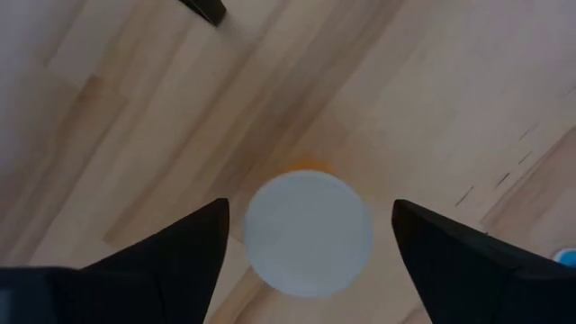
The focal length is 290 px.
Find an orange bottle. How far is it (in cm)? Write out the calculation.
Position in the image: (309, 231)
Endpoints: (265, 184), (349, 283)
Size in the image = √((349 − 265)² + (283 − 184)²) = 130 px
Physical size ≈ 4.5 cm
Depth = focal length × physical size / size in the image = 290 × 4.5 / 130 = 10.0 cm
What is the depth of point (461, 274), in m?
0.072
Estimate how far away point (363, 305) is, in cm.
17.2
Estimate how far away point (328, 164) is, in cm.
16.2
